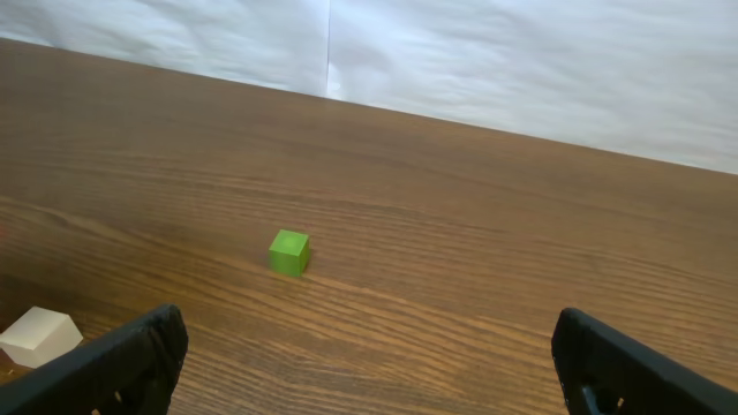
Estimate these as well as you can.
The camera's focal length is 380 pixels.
[request] How much approach distance remains between the fingertips and the green cube @ (291, 246)?
1) 9.1 centimetres 2) 19.4 centimetres
[reply] 2
[request] Are the gripper fingertips closer than 10 centimetres to the white cube @ (42, 336)?
1) No 2) Yes
[reply] 1
[request] How far laterally do the gripper fingers have to travel to be aligned with the green cube @ (291, 246)?
1) 6.8 centimetres to the left 2) 6.8 centimetres to the right
[reply] 1
